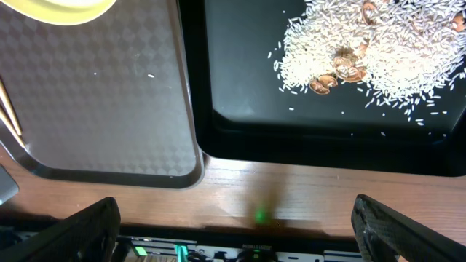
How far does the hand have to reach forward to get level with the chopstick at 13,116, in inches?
8.9 in
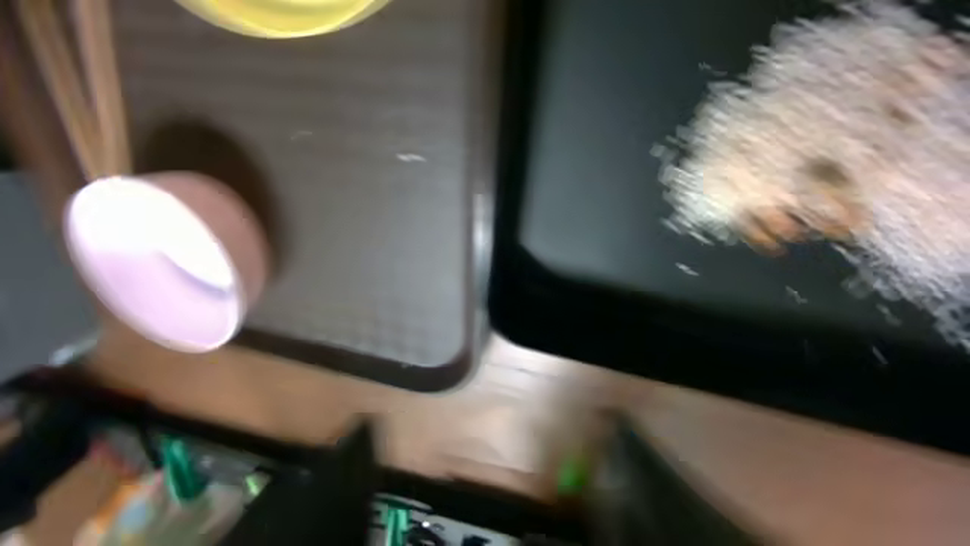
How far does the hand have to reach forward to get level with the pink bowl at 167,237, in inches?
9.7 in
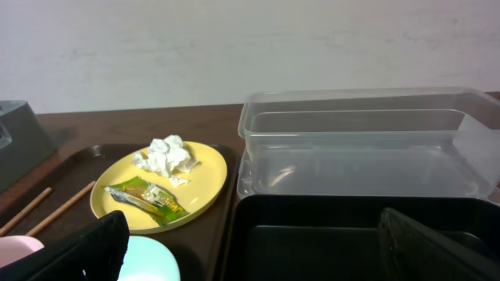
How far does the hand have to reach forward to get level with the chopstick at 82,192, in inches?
8.8 in
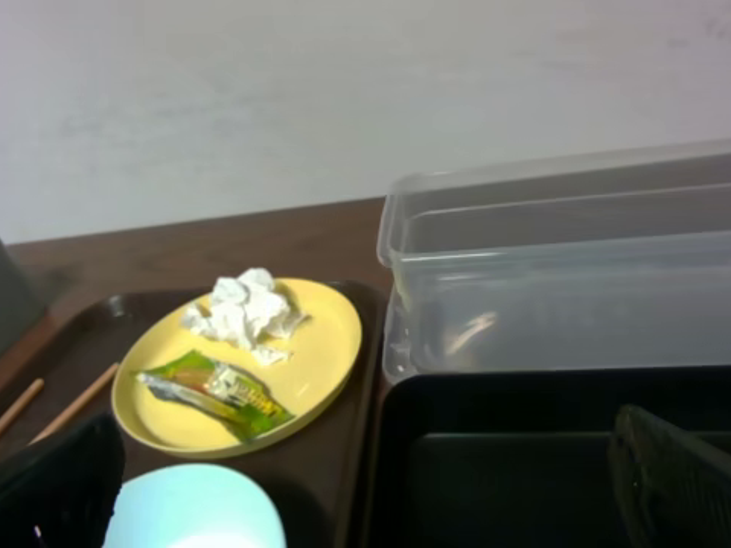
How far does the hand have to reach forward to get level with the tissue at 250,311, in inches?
10.3 in
